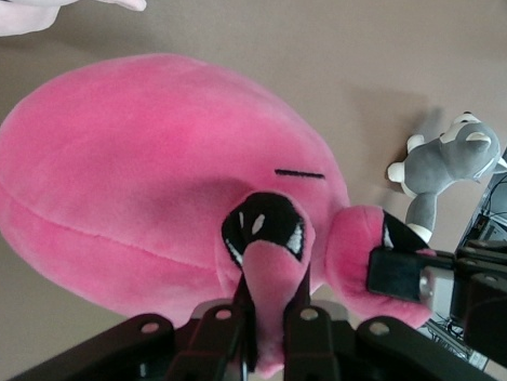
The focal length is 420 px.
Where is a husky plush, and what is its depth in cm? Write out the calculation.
Pixel: (466, 153)
Opposite edges: (411, 196), (489, 126)
Apparent size = √((489 - 411)² + (196 - 126)²) = 105 px
Actual size ≈ 19.2 cm
Depth = focal length · actual size / apparent size = 420 · 19.2 / 105 = 76.8 cm
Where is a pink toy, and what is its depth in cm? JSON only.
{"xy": [154, 179], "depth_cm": 17.2}
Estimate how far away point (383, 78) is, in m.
0.734
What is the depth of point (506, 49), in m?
0.946
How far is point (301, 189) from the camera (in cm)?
19.3
